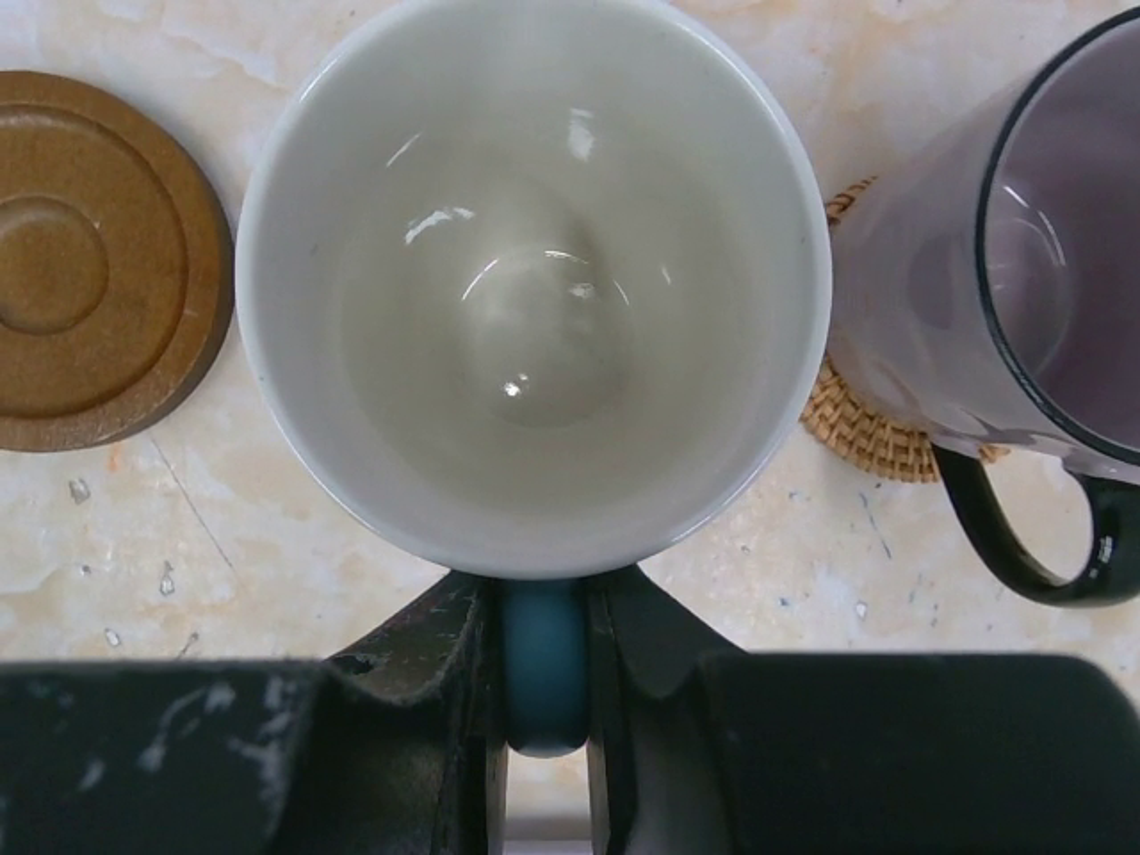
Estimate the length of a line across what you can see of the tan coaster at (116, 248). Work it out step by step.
Physical size ≈ 9.8 cm
Edges: (116, 98), (116, 439)
Size in pixels = 439 − 98 = 341 px
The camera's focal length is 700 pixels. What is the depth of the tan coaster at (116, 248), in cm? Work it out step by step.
Depth = focal length × physical size ÷ size in pixels = 700 × 9.8 ÷ 341 = 20.1 cm
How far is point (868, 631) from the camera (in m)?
0.229
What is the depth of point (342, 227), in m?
0.111
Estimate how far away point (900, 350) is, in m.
0.165
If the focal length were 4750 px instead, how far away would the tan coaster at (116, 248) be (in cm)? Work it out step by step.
Depth = focal length × physical size ÷ size in pixels = 4750 × 9.8 ÷ 341 = 136.5 cm
